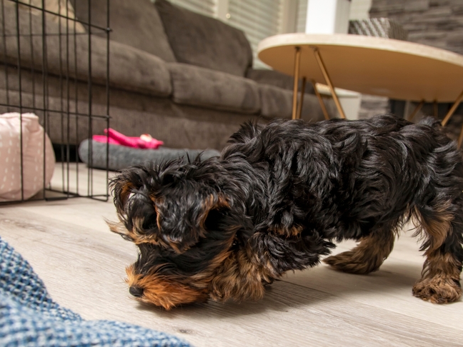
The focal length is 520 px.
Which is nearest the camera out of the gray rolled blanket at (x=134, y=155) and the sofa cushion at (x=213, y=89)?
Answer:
Looks like the gray rolled blanket.
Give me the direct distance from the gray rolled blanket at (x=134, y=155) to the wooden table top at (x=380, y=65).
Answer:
Roughly 0.9 m in a straight line.
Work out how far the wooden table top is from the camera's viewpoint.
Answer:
1.7 m.
